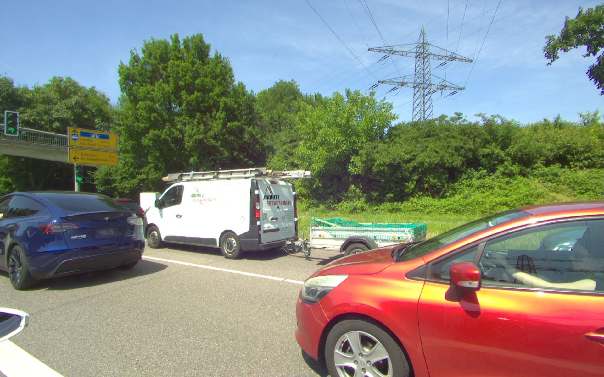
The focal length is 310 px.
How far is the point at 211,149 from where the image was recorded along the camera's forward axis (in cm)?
2334

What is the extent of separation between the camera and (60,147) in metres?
28.7

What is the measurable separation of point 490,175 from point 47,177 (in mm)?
49035

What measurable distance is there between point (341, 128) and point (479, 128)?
786 centimetres

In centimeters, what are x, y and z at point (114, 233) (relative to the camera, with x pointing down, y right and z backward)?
(67, -334, -550)

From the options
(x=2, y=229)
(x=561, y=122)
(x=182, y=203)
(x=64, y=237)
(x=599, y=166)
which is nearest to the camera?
(x=64, y=237)

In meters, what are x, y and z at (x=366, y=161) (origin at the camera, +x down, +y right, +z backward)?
(-1.88, 3.79, -18.13)

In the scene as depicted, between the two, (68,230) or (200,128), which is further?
(200,128)

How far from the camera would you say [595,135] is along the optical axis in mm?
18014

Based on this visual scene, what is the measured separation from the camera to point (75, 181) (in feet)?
146

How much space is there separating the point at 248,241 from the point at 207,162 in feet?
58.0

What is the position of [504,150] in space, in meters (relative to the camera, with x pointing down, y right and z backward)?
(-2.37, 11.46, -17.55)

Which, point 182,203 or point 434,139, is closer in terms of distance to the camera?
point 182,203

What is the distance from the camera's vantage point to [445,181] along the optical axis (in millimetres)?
17292

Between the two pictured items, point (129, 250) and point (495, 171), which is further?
point (495, 171)

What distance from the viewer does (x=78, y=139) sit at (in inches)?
816

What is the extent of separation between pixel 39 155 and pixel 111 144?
38.9ft

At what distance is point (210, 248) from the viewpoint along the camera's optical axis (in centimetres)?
904

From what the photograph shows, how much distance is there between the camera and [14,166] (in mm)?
33201

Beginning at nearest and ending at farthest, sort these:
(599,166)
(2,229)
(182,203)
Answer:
(2,229) < (182,203) < (599,166)

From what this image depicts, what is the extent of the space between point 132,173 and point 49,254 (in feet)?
94.5

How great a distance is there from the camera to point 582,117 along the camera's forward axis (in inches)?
785

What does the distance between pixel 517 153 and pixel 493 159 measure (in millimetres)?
1193
